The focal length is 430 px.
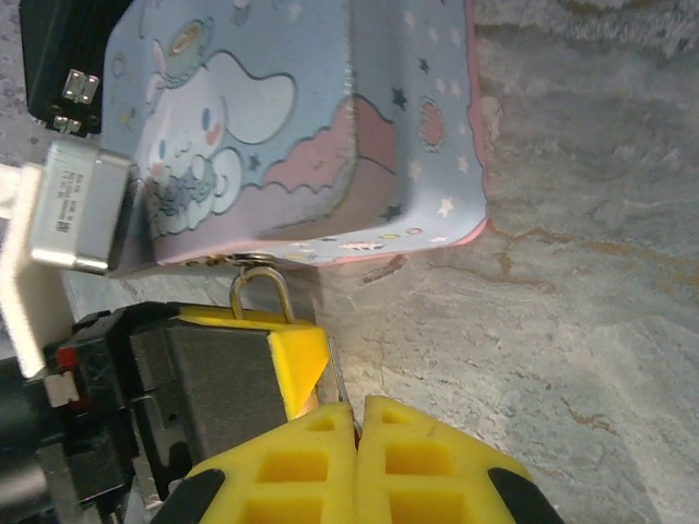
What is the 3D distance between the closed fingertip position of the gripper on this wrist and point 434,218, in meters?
0.061

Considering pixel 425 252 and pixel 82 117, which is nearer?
pixel 425 252

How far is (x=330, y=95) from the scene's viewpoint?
101mm

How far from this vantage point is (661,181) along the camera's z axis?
11.7 cm

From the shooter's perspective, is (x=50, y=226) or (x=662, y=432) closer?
(x=662, y=432)

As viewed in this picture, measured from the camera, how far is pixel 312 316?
21.0 cm

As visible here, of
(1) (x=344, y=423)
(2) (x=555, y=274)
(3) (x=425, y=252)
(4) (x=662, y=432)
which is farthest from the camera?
(3) (x=425, y=252)

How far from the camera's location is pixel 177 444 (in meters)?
0.153

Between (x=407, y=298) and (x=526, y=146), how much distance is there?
7.1 cm

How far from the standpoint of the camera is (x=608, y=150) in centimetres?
12.6

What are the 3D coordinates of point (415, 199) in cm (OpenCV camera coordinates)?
(1.7, -1.6, 11.0)

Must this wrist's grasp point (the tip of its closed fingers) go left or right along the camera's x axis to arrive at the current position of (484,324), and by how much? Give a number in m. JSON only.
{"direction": "right", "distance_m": 0.046}

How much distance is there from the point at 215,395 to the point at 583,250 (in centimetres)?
13.2

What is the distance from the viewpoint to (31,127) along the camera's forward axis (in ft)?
2.160

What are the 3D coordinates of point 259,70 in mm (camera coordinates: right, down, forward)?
(-26, -55, 122)

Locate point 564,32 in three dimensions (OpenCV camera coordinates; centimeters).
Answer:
(6.9, -7.5, 13.7)

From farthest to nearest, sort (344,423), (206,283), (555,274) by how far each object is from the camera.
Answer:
(206,283), (555,274), (344,423)

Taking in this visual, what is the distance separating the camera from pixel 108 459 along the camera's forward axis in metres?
0.124

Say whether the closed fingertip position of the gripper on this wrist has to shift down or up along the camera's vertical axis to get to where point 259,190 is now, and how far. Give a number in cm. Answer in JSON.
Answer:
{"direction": "up", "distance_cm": 5.5}

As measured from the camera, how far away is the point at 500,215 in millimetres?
148

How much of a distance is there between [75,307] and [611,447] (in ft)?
1.750

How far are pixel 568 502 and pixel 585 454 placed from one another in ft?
0.053

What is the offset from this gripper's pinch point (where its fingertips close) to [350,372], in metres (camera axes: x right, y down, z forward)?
(-0.001, 0.014, 0.097)

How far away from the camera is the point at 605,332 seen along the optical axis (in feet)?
0.405

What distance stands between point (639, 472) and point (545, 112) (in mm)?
110

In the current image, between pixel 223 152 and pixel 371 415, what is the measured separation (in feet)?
0.307

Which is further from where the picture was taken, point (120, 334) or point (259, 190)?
point (120, 334)
